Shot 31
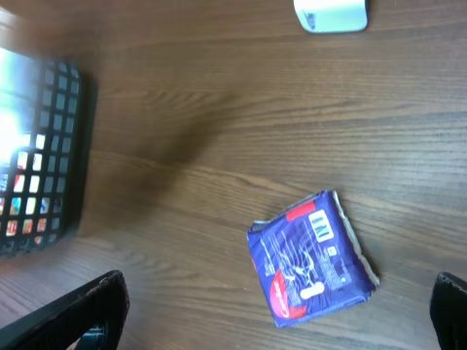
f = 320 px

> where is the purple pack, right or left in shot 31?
right
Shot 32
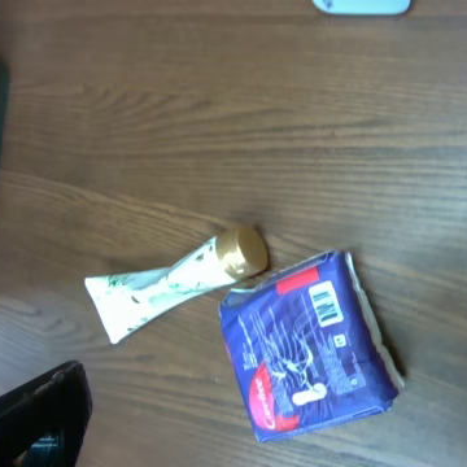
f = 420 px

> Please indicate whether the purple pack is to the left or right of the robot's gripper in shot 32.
right
